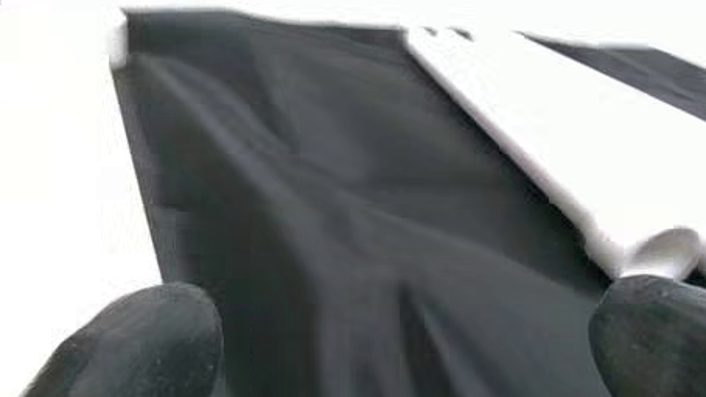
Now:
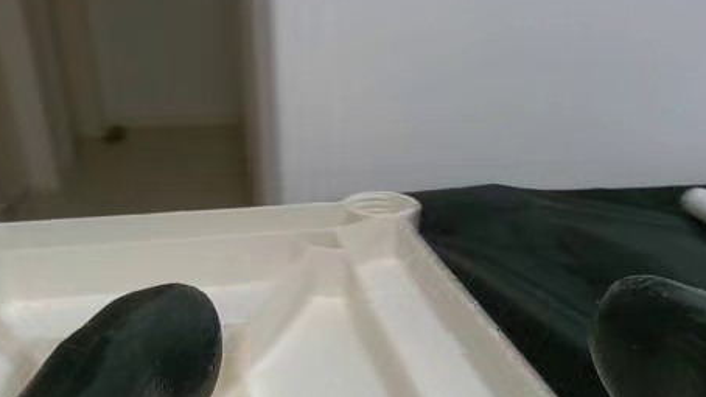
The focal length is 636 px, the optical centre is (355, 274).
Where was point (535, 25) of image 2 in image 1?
out of view
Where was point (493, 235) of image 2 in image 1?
[207, 56]
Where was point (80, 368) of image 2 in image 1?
on the gripper
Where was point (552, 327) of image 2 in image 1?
[209, 127]
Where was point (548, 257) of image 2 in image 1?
[245, 76]
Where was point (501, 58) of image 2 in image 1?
out of view
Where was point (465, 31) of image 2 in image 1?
out of view
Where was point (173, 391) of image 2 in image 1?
on the gripper
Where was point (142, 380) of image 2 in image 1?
on the gripper
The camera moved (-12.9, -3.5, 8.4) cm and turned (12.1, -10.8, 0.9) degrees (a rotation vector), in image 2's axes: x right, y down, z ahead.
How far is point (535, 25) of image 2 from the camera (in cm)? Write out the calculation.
Match in image 1: out of view, so can't triangulate
Estimated depth ≈ 53.4 cm
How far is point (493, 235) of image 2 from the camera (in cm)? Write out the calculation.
Match in image 1: (207, 56)
Lens distortion: small
With the camera's turn undone = (207, 56) rotated by (-12.1, 10.8, -0.9) degrees = (332, 203)
Parallax in x = 332 - 493 = -161 px
Pixels from centre = 332 - 355 = -23 px
Depth = (focal length · move right - pixels from centre · move ahead) / parallax = (636 · (-12.9) - (-23) · 8.4) / (-161) = (-8204.4 - (-193.2)) / (-161) = -8011.2 / (-161) = 49.8 cm
